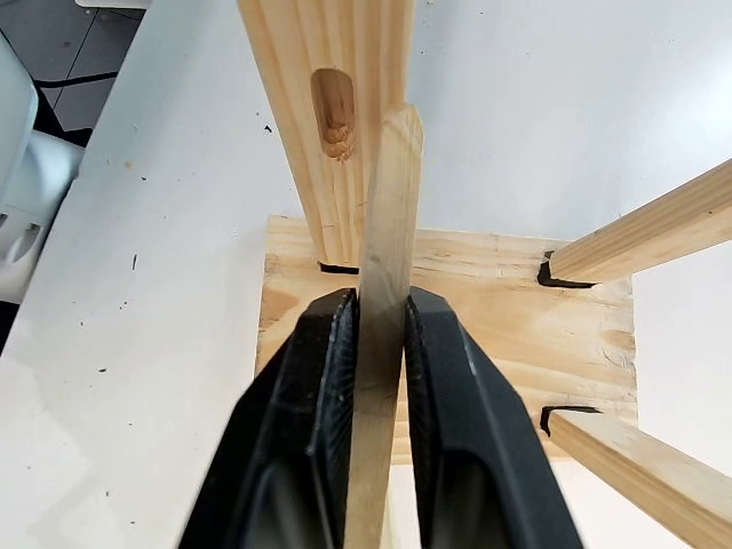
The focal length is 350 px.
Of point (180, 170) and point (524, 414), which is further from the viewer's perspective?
point (180, 170)

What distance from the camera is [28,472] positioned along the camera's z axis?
19.0cm

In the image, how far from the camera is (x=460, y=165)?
0.243m

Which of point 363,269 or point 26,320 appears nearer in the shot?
point 363,269

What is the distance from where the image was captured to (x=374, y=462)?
0.095 m

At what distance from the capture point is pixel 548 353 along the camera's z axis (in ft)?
0.609

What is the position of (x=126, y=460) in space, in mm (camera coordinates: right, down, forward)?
(-141, 100, 197)

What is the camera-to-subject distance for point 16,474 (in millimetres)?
189

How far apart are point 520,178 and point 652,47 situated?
0.182 meters

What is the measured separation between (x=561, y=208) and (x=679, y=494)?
177 millimetres

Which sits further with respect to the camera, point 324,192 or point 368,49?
point 324,192

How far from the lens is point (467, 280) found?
7.65 inches

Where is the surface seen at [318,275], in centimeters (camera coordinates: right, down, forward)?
(-3.2, -0.5, 19.4)

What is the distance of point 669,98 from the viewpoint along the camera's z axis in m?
0.278

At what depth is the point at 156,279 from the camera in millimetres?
211

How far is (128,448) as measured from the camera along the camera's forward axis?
0.197 metres

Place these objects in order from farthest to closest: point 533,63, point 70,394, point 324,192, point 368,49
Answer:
1. point 533,63
2. point 70,394
3. point 324,192
4. point 368,49

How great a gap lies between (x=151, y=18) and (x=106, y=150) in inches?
3.89

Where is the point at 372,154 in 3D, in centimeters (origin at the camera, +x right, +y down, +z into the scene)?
(-0.1, -4.1, 11.0)

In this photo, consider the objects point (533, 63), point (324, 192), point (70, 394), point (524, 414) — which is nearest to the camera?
point (524, 414)

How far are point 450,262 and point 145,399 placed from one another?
19.3 centimetres

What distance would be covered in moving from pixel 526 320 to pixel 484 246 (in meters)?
0.048

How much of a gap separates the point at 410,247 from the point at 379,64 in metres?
0.047
